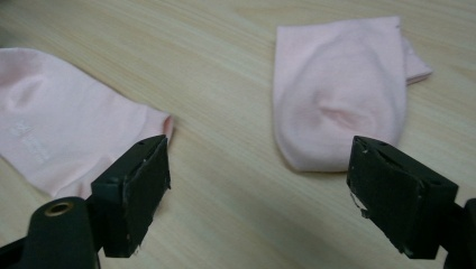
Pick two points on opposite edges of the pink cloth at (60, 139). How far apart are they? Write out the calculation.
Real size ≈ 8.5 cm
Edges: (37, 186), (92, 79)
Size in pixels = √((92 - 37)² + (186 - 79)²) = 120 px
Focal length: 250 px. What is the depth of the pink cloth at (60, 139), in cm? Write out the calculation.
Depth = focal length · real size / size in pixels = 250 · 8.5 / 120 = 17.7 cm
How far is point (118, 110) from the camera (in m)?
0.175
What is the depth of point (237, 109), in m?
0.163
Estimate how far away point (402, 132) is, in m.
0.139
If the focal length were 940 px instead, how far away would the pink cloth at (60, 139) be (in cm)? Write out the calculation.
Depth = focal length · real size / size in pixels = 940 · 8.5 / 120 = 66.6 cm
